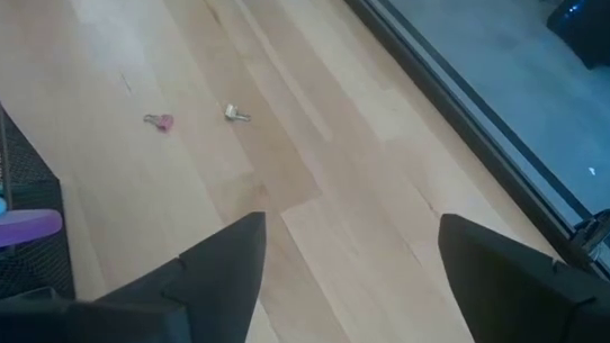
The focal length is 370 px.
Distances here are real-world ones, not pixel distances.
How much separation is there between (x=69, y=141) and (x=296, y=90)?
0.219 meters

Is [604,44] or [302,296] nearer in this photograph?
[302,296]

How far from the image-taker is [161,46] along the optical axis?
0.406 m

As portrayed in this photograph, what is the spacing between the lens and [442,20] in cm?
212.4

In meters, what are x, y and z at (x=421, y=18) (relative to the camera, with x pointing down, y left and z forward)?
(-0.879, -0.671, 2.090)

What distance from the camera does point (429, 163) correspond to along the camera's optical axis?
0.388 m

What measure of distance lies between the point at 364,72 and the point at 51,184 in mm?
335

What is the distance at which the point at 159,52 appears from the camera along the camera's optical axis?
40.1 cm

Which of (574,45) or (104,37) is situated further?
(574,45)

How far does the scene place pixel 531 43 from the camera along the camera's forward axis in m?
2.189

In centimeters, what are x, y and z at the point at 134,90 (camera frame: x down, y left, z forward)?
(-7.9, 16.5, 36.8)

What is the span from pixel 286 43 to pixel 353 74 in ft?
0.296

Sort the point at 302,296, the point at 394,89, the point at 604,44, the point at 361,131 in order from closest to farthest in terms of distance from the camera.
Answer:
the point at 302,296
the point at 361,131
the point at 394,89
the point at 604,44

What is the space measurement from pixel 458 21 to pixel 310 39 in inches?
80.80

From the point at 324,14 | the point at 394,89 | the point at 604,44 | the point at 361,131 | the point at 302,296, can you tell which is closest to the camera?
the point at 302,296

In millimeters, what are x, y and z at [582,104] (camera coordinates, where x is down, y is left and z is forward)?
(-377, -1549, 1960)

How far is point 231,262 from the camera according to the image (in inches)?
3.11

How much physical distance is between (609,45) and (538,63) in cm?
44.8

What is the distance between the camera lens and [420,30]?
2017 millimetres

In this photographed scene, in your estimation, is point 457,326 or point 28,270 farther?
point 457,326

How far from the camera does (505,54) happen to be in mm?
2063

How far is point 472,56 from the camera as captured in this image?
77.99 inches

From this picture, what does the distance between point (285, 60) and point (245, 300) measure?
14.87 inches
